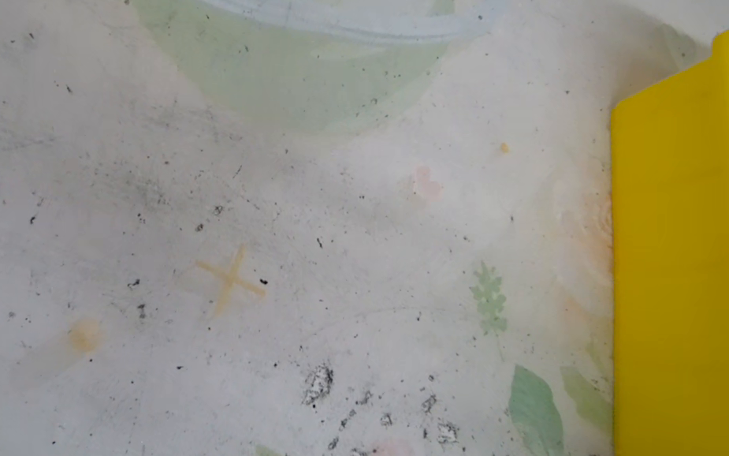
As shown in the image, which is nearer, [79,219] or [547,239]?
[79,219]

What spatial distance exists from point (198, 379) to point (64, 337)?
0.06 meters

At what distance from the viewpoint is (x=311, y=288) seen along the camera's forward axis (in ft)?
0.82

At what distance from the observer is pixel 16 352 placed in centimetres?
18.7

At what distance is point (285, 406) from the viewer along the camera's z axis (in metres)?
0.23

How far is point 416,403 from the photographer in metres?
0.26

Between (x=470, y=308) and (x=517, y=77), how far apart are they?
14.2cm

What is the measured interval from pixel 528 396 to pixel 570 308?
5.7cm

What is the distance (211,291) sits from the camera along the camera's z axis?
0.746 feet

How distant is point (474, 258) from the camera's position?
0.30 metres

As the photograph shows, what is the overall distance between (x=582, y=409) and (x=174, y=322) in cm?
22.3

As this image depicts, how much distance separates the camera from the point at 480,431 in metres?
0.28

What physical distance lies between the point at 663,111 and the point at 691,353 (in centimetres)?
13.1

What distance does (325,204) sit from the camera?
0.860 ft

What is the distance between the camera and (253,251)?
240 mm

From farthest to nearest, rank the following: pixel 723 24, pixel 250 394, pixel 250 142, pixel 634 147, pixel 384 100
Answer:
pixel 723 24
pixel 634 147
pixel 384 100
pixel 250 142
pixel 250 394

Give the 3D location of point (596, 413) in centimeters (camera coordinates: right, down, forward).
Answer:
(12.3, 9.4, 31.4)

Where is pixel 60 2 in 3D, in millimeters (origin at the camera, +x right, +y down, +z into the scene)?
(-139, -95, 221)

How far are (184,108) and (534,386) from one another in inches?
8.81

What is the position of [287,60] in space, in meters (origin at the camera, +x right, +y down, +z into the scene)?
(-0.042, -0.081, 0.269)

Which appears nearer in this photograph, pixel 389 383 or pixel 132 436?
pixel 132 436

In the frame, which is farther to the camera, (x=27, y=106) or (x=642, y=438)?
(x=642, y=438)

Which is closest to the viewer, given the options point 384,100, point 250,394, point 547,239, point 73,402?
point 73,402
